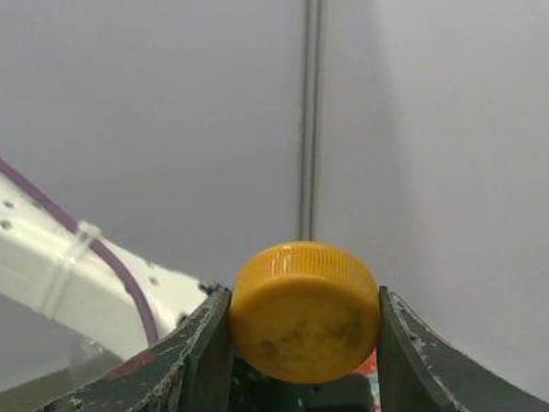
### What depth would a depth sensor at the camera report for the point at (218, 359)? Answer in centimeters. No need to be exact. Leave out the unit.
10

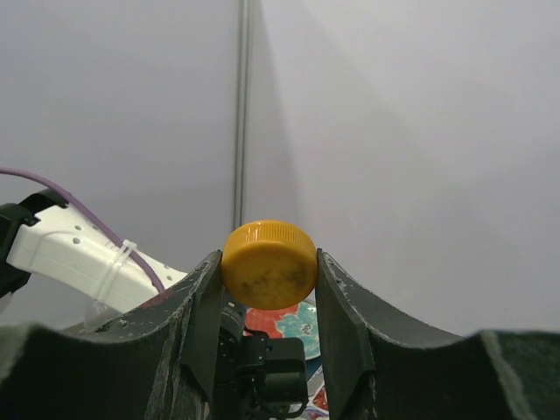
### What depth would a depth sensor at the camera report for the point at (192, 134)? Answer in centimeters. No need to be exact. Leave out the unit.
95

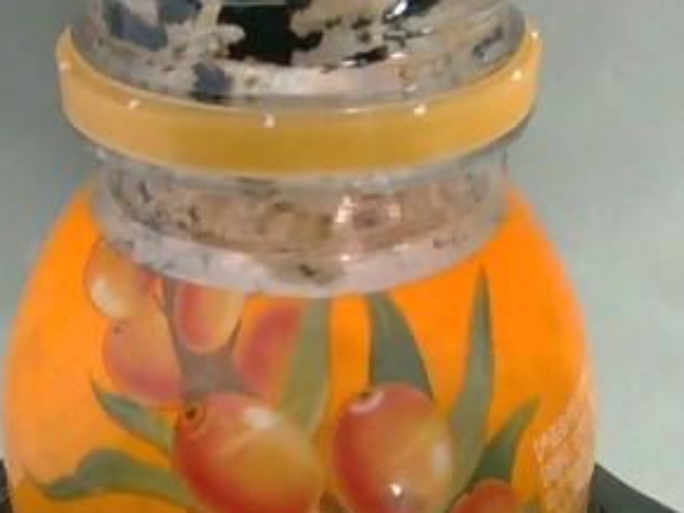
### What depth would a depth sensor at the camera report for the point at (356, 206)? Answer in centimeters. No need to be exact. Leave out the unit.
7

